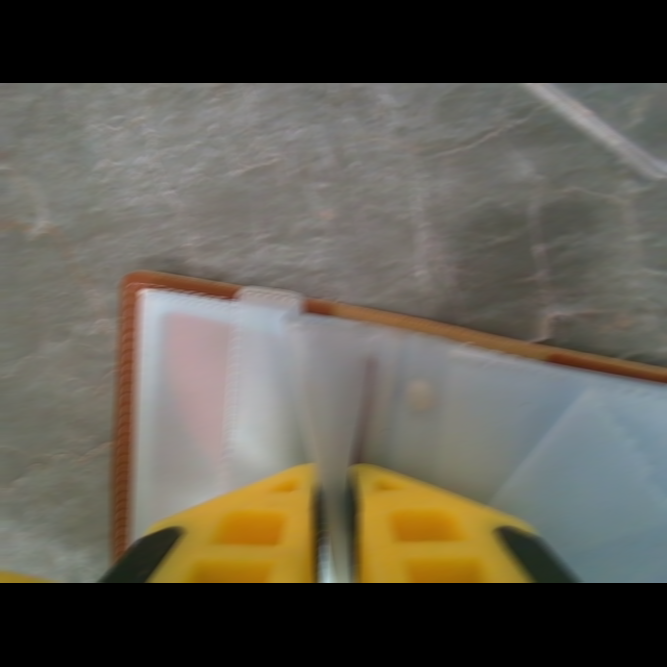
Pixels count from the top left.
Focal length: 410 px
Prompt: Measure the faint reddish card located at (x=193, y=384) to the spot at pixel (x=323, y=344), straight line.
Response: 1.5 in

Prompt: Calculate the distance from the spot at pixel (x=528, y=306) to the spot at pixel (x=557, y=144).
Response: 1.1 in

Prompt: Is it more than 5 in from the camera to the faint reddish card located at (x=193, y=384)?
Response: No

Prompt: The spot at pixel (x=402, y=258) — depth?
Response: 3.3 in

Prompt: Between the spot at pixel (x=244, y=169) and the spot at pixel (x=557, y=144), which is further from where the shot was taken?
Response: The spot at pixel (x=244, y=169)

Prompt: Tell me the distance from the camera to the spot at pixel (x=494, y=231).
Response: 3.0 in

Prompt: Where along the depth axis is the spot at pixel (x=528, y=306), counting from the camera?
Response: 3.0 in

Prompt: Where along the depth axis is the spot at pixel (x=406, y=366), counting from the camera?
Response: 3.3 in

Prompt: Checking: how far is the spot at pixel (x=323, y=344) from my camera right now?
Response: 3.5 in

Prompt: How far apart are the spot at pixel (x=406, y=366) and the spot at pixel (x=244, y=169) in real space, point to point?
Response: 2.3 in

